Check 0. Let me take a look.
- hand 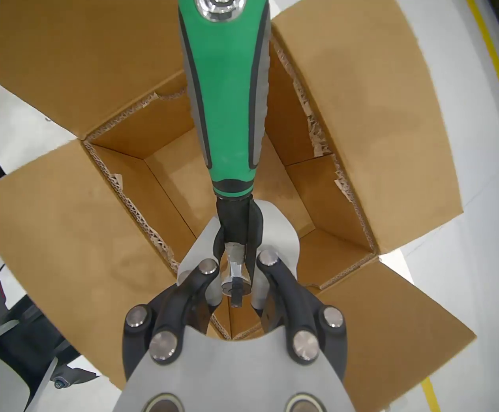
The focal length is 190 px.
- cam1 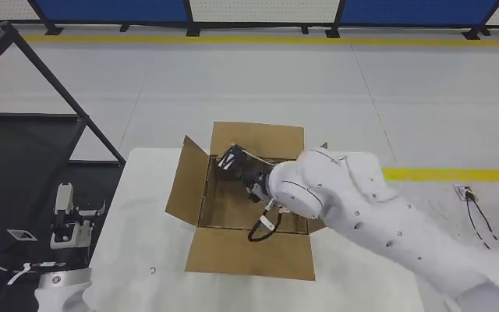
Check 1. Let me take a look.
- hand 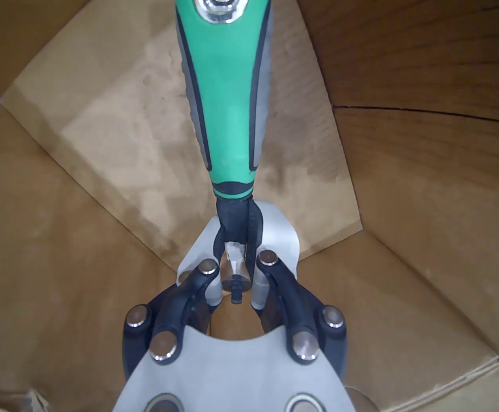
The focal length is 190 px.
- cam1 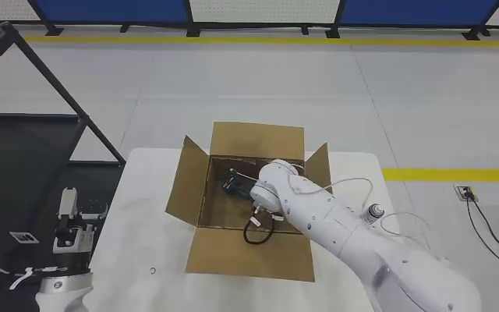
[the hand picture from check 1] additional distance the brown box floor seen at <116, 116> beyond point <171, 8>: 24 mm
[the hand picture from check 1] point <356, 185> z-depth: 188 mm
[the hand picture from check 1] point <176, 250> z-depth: 205 mm
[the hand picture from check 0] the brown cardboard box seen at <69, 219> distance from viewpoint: 172 mm
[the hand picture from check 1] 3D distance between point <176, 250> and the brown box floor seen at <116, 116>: 138 mm
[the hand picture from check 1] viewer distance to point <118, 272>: 151 mm
